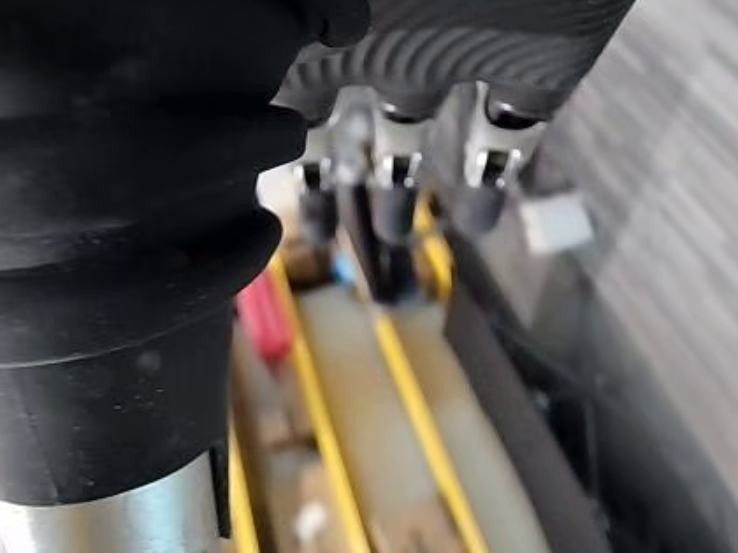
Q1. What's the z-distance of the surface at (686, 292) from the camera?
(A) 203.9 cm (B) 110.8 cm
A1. B

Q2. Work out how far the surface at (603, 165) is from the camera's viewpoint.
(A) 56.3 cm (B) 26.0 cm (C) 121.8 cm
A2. C

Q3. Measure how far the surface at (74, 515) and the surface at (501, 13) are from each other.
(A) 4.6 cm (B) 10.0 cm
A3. B

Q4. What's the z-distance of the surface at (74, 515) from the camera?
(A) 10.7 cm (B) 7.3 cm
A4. B

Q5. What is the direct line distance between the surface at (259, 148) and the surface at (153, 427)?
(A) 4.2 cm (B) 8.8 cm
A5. A

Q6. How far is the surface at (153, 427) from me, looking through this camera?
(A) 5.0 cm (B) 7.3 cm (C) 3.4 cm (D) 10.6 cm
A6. B

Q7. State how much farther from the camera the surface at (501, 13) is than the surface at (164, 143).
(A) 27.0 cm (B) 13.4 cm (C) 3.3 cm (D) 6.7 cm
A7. C

